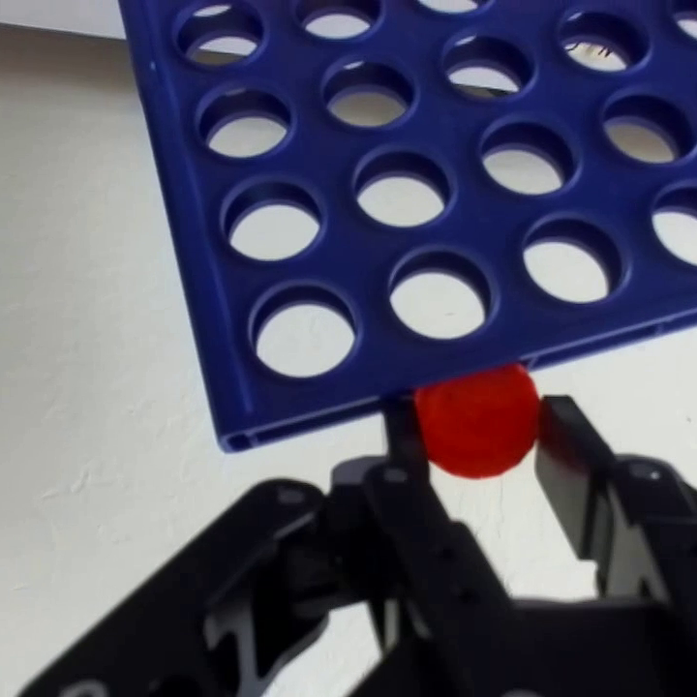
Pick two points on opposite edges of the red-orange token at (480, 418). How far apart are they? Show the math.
Actual size ~ 2.2 cm
Opposite edges: (469, 376), (495, 474)
Size in the image = sqrt((495 - 469)**2 + (474 - 376)**2) = 101 px
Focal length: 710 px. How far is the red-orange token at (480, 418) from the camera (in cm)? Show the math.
Distance = focal length * actual size / size in the image = 710 * 2.2 / 101 = 15.5 cm
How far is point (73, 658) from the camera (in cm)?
8.5
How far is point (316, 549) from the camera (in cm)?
11.6
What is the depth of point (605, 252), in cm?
17.9
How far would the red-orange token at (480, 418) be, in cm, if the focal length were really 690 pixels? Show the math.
Distance = focal length * actual size / size in the image = 690 * 2.2 / 101 = 15.0 cm
